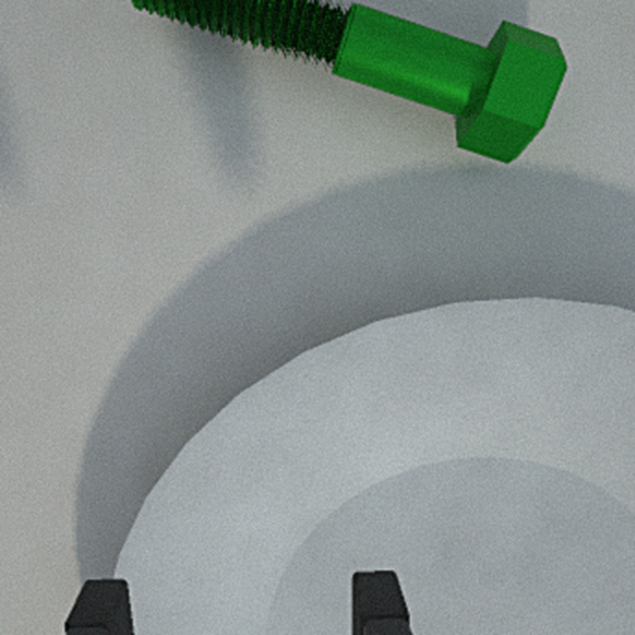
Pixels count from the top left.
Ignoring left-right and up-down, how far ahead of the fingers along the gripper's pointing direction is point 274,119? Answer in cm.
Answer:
Approximately 6.4cm.
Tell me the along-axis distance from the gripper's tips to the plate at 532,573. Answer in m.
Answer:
Approximately 0.056m.
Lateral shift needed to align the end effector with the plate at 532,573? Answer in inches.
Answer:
3.5in right.
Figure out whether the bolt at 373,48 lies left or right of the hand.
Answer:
Right.
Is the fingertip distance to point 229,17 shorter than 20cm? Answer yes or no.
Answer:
Yes.
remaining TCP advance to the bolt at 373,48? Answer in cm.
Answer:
Approximately 4.4cm.
